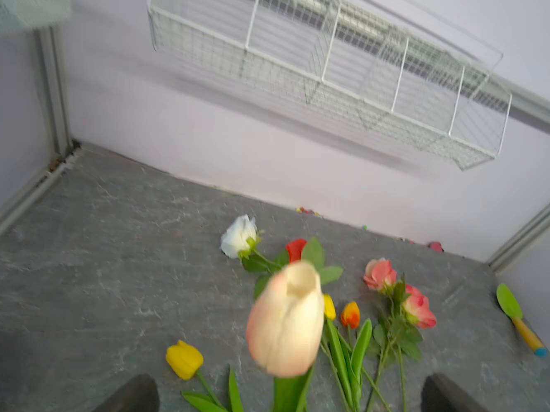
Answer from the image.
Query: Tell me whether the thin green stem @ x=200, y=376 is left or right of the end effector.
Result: left
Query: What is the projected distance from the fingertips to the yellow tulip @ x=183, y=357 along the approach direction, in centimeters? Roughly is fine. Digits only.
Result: 18
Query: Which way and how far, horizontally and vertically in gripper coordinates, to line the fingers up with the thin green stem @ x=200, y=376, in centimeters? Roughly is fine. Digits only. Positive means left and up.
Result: [+11, -22]
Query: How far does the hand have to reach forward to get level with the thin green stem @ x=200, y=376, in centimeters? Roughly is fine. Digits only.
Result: 17
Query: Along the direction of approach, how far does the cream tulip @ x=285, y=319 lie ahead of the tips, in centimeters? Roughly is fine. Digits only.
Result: 2
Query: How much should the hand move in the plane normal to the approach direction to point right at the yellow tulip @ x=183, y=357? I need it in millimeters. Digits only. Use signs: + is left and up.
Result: [+125, -198]
